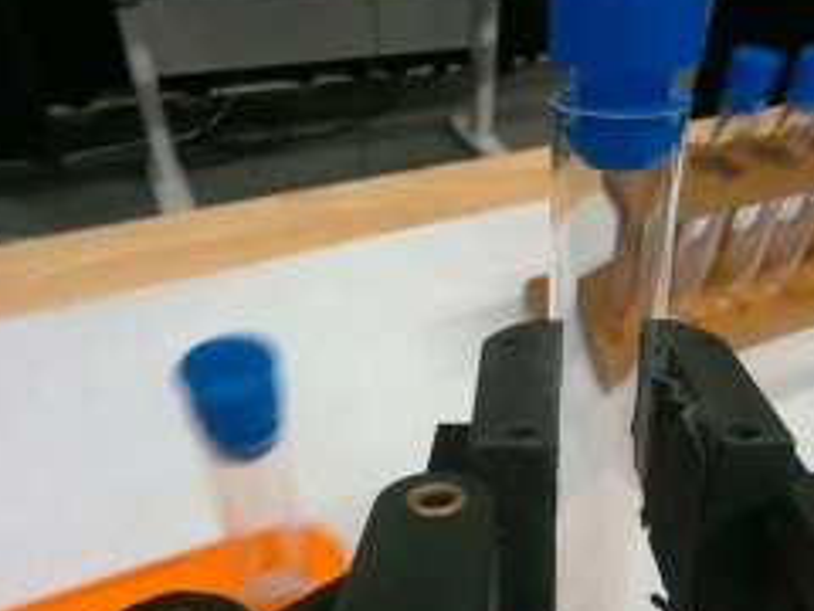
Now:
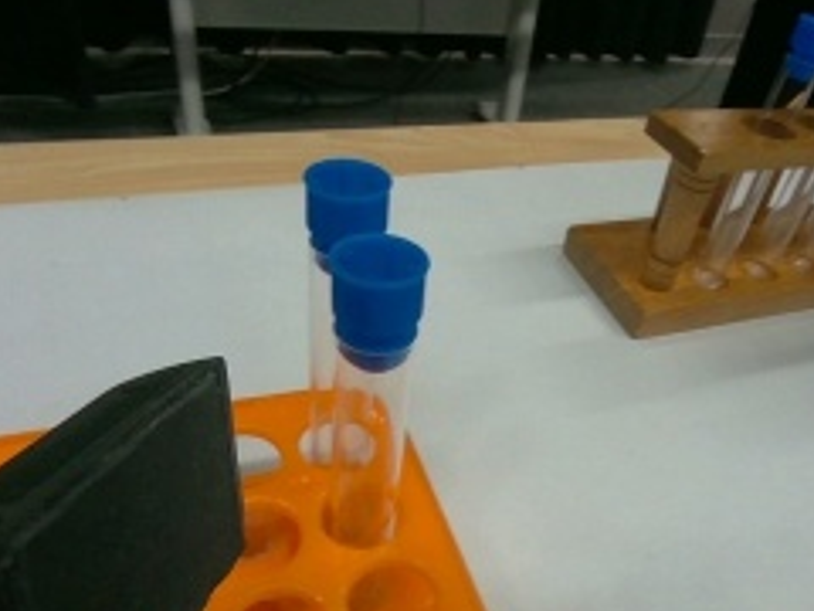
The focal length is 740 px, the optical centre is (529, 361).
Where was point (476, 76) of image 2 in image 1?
[445, 89]
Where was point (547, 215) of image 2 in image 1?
[507, 265]
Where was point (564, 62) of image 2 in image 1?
[532, 65]
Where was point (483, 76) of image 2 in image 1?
[452, 88]
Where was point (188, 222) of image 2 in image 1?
[132, 324]
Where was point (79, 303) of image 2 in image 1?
[20, 434]
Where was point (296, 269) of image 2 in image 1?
hidden
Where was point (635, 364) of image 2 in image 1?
hidden
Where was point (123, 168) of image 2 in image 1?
[68, 265]
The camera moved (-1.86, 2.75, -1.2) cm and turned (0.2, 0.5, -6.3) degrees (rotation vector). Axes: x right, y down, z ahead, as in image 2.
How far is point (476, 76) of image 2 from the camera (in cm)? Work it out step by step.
Same point in image 1: (445, 89)
Lens distortion: small
Corrected for the turn = (445, 89) rotated by (-0.2, -0.5, 6.3) degrees = (469, 84)
Disparity in y = 84 - 76 = 8 px, too small to triangulate
Estimated depth ~ 219.3 cm
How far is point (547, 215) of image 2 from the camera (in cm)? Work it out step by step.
Same point in image 1: (507, 265)
Lens distortion: small
Corrected for the turn = (507, 265) rotated by (-0.2, -0.5, 6.3) degrees = (511, 265)
Disparity in y = 265 - 215 = 50 px
Pixels from centre = 265 - 361 = -96 px
Depth = (focal length * move down - pixels from centre * move ahead) / disparity = (740 * 2.75 - (-96) * (-1.2)) / 50 = (2035 - 115.2) / 50 = 1919.8 / 50 = 38.4 cm
